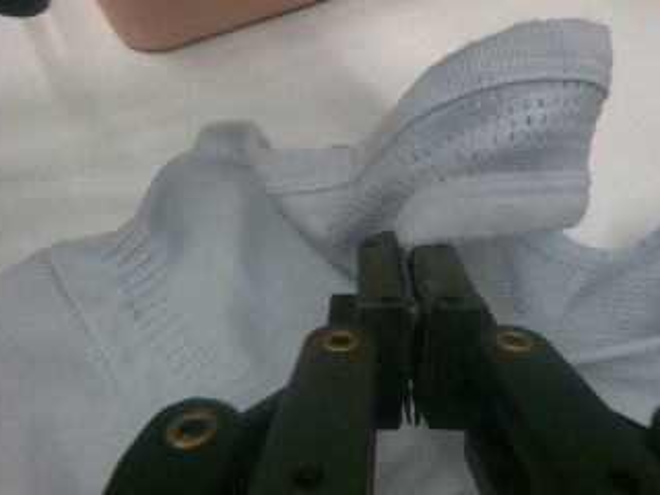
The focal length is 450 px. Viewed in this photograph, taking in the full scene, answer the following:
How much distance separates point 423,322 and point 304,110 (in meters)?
0.20

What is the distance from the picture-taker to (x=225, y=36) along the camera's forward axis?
0.30 meters

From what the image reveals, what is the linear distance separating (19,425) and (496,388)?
0.529 ft

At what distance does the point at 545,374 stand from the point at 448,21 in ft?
1.02

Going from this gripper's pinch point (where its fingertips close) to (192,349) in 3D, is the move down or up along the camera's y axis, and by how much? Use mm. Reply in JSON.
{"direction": "down", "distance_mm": 28}

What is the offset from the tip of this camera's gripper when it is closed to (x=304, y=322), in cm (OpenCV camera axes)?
(-2.5, 2.1, 5.2)

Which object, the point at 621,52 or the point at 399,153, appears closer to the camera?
the point at 399,153

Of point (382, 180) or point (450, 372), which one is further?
point (382, 180)

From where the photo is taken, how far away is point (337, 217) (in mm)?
158

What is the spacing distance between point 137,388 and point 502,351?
4.65 inches

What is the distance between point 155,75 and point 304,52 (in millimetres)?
94

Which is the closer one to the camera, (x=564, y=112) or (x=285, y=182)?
(x=564, y=112)

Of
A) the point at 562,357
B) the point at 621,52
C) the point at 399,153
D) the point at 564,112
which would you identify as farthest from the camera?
the point at 621,52

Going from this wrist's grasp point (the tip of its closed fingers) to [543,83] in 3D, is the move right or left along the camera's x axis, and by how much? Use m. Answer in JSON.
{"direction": "right", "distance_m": 0.027}

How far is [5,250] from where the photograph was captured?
0.22 m

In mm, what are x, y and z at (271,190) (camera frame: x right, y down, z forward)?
(-22, -21, 171)

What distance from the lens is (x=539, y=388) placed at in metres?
0.06

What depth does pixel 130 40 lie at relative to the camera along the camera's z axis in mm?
288

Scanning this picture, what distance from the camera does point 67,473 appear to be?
138mm

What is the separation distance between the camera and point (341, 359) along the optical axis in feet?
0.22

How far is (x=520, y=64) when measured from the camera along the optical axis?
87 mm

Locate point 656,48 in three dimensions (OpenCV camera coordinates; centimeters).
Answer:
(22.3, -13.6, 29.1)

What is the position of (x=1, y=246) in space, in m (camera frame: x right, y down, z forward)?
(-0.153, 0.000, 0.217)

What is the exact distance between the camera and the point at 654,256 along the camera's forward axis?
0.543 ft

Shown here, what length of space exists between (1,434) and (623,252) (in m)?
0.23

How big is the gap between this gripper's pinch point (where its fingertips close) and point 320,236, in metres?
0.06

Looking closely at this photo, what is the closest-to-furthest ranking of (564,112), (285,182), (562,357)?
(562,357) < (564,112) < (285,182)
